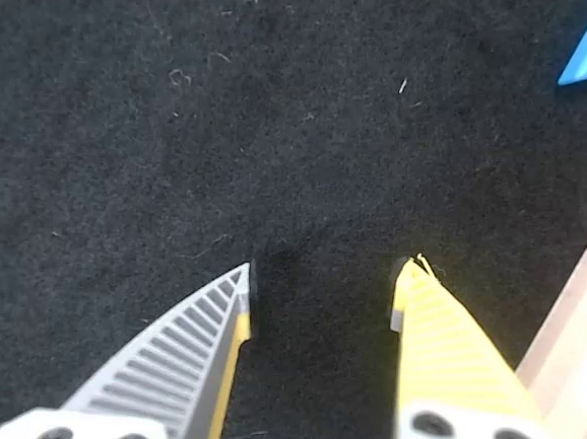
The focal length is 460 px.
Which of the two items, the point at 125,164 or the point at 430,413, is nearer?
the point at 430,413

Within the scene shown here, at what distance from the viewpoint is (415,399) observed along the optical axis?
0.258 ft

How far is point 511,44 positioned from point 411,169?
0.044 metres

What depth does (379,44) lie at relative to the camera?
0.128 meters

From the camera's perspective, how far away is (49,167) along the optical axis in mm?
123

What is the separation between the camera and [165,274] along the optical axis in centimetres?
12.9

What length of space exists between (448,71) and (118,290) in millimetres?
110

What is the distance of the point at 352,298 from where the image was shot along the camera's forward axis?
0.438 feet

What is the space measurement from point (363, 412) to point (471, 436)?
71mm

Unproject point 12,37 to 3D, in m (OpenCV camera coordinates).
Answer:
(-0.074, -0.048, 0.120)

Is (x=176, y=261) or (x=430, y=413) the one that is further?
(x=176, y=261)

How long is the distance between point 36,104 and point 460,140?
11.7cm

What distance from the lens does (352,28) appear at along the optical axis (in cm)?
12.7

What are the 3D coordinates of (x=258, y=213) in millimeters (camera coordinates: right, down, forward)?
(-10, -2, 129)

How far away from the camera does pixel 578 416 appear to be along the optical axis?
141 millimetres

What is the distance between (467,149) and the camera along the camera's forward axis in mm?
132

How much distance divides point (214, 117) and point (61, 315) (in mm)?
70

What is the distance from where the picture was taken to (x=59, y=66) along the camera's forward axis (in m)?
0.121

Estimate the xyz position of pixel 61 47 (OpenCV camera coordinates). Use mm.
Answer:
(-62, -46, 121)

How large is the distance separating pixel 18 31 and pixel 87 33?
1.8 centimetres

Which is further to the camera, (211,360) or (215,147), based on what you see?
(215,147)
